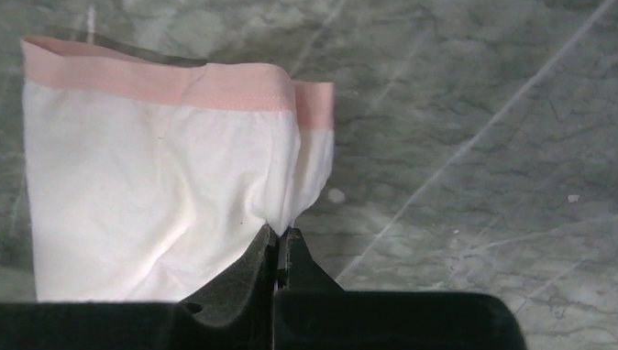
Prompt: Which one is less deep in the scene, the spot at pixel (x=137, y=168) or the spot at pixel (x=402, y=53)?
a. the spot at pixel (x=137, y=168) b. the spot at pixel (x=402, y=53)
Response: b

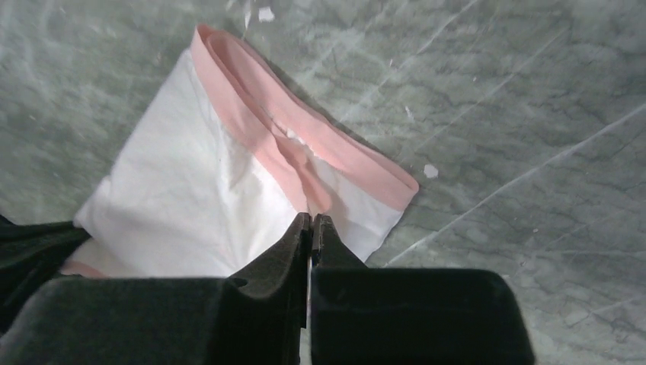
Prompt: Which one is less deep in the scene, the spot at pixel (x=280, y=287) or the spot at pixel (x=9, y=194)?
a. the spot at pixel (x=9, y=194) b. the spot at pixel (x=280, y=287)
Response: b

